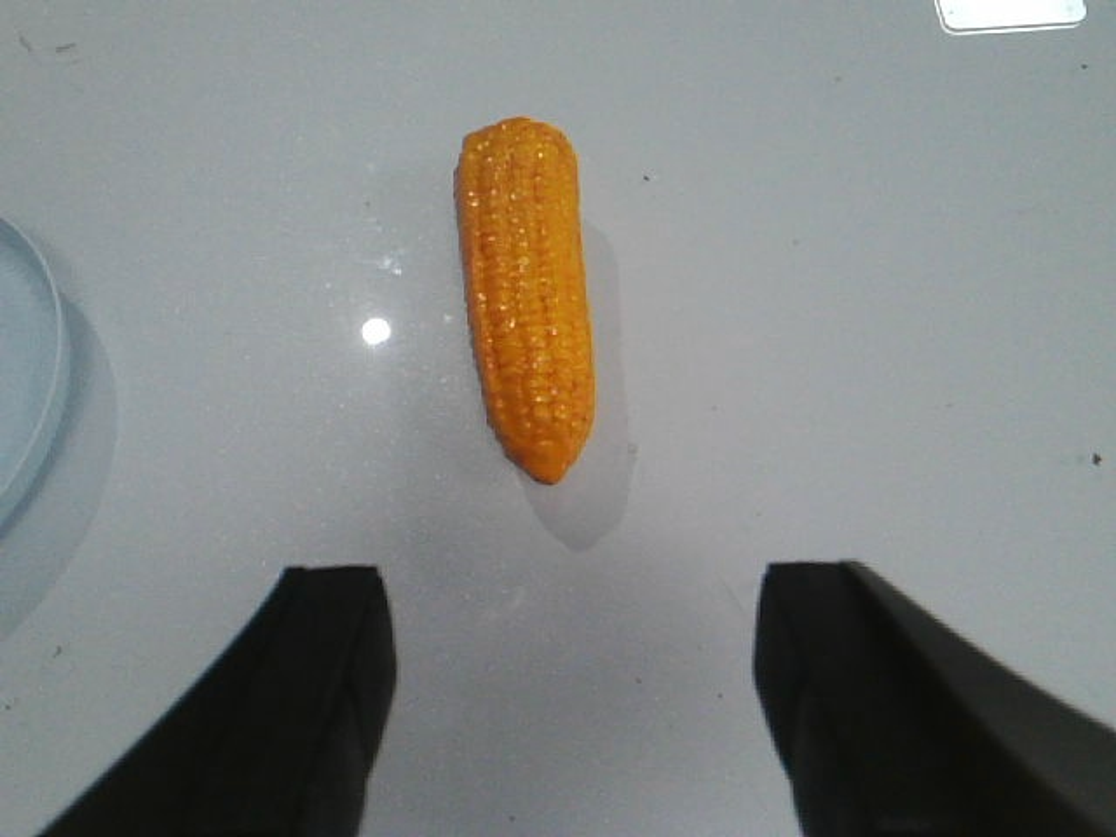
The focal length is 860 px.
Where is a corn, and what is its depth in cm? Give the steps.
Position in the image: (517, 170)
Opposite edges: (511, 119), (541, 481)
Size in the image = sqrt((541 - 511)**2 + (481 - 119)**2) = 363 px
Real size ~ 12.9 cm
Depth = focal length * real size / size in the image = 860 * 12.9 / 363 = 30.6 cm
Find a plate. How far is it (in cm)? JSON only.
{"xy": [32, 326], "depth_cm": 33.3}
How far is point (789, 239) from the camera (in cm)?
32.6
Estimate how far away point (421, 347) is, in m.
0.318
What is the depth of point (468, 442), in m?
0.301
